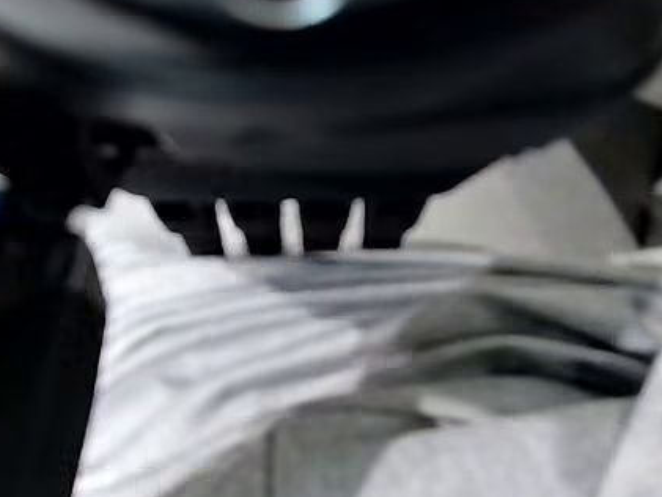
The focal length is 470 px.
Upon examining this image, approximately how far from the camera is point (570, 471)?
0.101 metres

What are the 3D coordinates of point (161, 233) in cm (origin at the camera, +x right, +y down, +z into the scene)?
(-6.5, -0.5, 18.2)

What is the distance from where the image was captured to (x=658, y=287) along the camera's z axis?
9.7 cm

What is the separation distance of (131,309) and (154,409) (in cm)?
3.0

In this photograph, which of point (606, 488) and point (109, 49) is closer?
point (109, 49)

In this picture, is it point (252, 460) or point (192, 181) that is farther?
point (252, 460)

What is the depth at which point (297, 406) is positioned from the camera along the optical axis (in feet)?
0.386

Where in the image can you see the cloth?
[359, 496]

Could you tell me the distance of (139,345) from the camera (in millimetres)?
128

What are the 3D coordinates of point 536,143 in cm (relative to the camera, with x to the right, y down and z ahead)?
(2.9, -1.5, 7.2)

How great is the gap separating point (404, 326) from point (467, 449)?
0.032 meters

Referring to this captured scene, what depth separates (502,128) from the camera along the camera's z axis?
0.216ft

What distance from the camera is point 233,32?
4.9 centimetres

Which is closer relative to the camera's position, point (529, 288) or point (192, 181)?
point (192, 181)

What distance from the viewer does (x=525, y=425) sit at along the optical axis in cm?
10.5

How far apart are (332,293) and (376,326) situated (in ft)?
0.046

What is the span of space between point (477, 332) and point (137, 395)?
0.093m

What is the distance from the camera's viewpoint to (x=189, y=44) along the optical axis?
50mm
